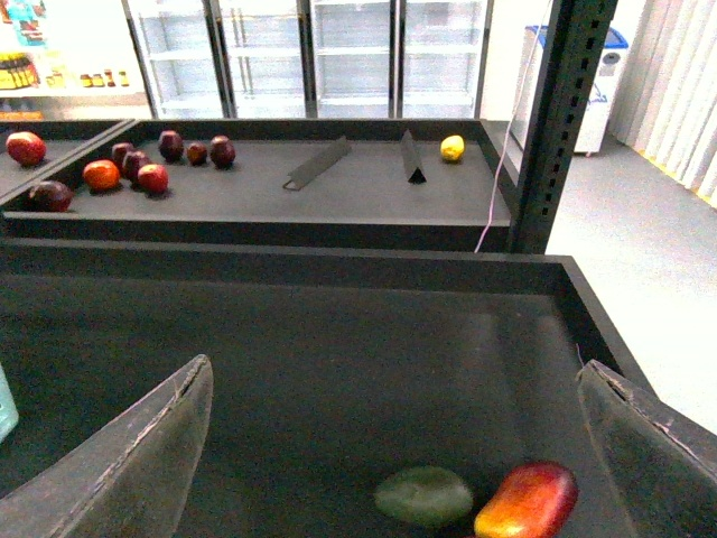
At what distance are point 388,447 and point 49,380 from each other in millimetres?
493

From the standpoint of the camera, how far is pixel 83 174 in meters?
1.25

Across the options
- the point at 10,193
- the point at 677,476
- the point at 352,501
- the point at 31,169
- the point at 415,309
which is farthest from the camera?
the point at 31,169

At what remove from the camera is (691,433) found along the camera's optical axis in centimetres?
7.3

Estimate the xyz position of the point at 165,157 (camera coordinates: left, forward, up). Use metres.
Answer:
(0.626, 1.435, 0.378)

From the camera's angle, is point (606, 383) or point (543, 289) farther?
point (543, 289)

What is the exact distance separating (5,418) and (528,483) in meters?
0.61

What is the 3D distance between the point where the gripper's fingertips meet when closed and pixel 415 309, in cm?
68.3

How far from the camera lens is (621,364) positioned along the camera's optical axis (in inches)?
22.45

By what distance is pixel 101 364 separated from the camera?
0.67m

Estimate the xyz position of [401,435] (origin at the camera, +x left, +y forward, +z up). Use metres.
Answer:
(-0.054, 0.558, -0.202)

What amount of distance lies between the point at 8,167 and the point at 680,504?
72.12 inches

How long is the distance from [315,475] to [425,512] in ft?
0.44

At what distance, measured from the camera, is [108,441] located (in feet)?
0.24

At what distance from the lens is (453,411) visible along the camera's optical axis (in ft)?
1.94

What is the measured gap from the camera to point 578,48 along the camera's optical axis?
604 mm

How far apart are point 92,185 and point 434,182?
37.37 inches

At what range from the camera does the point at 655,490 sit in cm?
7.7

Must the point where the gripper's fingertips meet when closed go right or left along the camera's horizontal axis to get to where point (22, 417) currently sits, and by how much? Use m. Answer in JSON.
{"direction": "left", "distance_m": 0.449}

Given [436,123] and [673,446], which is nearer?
[673,446]

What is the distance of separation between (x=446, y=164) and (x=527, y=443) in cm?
96.2

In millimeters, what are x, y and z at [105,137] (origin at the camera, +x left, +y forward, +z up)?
(825, 1443, 447)

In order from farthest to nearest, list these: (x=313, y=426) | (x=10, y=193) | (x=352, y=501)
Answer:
(x=10, y=193) > (x=313, y=426) > (x=352, y=501)

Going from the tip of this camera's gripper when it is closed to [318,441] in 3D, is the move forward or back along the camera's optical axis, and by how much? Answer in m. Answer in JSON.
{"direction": "forward", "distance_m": 0.451}

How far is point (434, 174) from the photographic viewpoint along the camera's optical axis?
1.27 meters

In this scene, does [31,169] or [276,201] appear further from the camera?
[31,169]

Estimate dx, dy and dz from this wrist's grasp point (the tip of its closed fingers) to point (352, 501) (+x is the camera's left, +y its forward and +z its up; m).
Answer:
(0.015, 0.383, -0.225)
